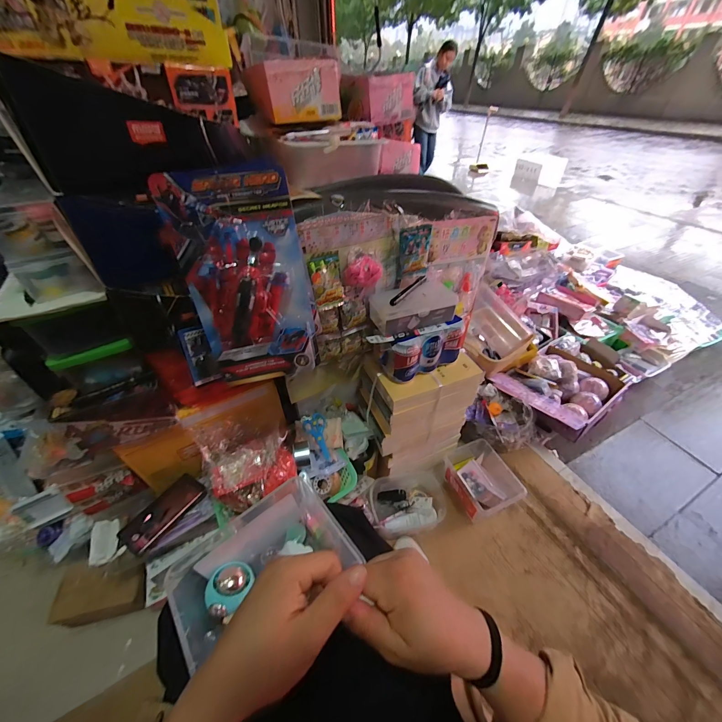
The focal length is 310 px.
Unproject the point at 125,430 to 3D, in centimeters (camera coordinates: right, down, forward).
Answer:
(-43.3, 12.7, 56.8)

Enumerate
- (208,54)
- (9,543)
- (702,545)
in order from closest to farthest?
(208,54), (9,543), (702,545)

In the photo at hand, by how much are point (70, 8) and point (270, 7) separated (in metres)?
1.349

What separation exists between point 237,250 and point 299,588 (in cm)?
40.5

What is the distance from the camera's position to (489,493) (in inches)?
32.36

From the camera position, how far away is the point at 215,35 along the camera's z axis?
36.2 centimetres

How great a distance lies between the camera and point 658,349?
1.496 meters

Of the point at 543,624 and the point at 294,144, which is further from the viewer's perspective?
the point at 543,624

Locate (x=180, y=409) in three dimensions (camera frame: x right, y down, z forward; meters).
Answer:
(-0.378, 0.101, 0.645)

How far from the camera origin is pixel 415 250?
64.9 centimetres

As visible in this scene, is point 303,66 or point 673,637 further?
point 673,637

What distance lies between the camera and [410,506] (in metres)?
0.876

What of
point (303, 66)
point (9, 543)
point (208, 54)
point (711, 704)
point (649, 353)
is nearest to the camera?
point (208, 54)

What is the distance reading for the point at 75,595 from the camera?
2.266ft

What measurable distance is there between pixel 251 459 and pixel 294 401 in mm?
164

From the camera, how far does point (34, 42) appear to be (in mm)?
307

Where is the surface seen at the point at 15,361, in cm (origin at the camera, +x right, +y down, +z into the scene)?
(-53.8, 0.0, 48.0)

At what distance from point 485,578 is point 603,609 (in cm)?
26.8

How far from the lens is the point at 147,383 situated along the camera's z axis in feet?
1.820

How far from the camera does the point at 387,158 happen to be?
67.0 cm

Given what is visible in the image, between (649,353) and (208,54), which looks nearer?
(208,54)

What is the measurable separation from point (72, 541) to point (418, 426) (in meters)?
0.938

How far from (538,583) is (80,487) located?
1067mm
